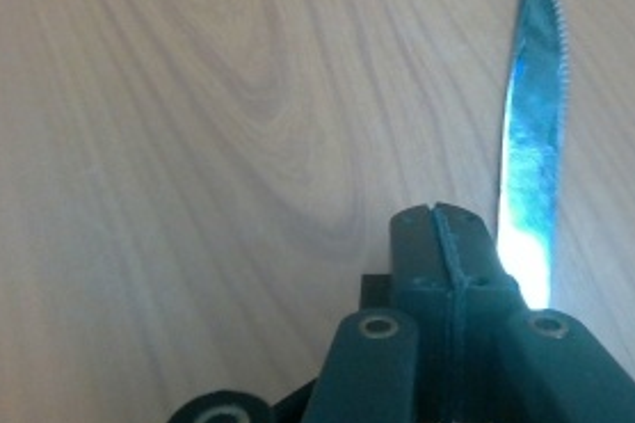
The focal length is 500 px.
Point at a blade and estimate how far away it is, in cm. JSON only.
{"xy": [537, 65], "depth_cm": 13.9}
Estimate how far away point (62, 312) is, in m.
0.13
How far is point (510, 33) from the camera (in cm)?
14.2
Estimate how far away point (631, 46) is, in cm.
13.9
